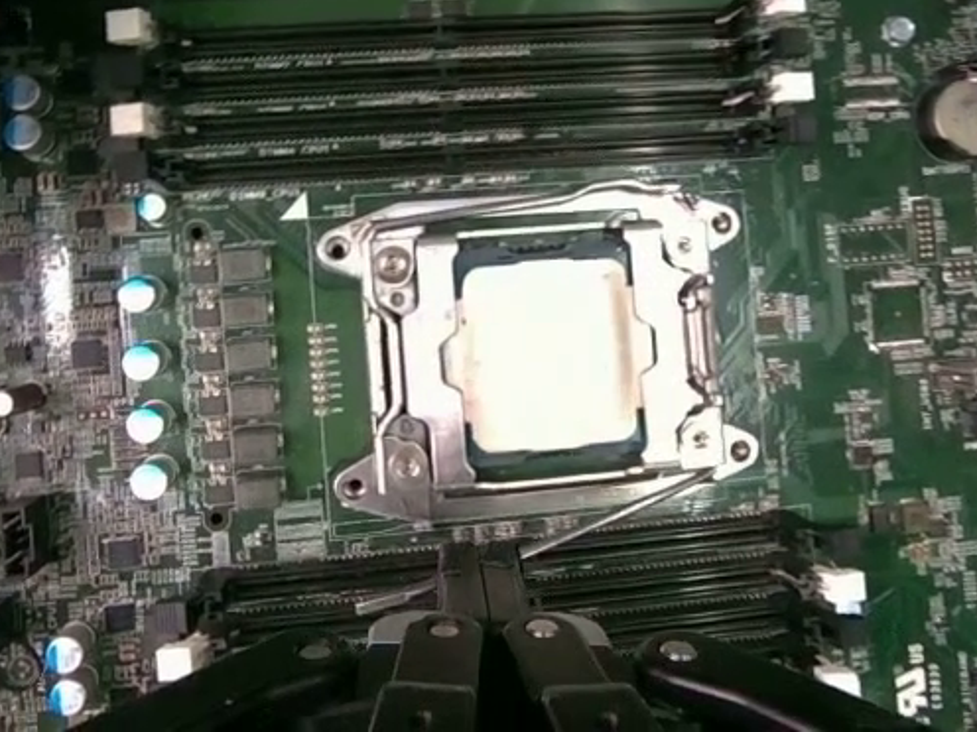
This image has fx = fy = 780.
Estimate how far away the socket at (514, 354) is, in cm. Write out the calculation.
Actual size ≈ 8.3 cm
Edges: (367, 366), (714, 338)
Size in the image = sqrt((714 - 367)^2 + (366 - 338)^2) = 348 px
Depth = focal length * actual size / size in the image = 780 * 8.3 / 348 = 18.6 cm
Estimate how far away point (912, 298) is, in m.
0.199
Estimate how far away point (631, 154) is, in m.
0.190
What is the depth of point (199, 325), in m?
0.181
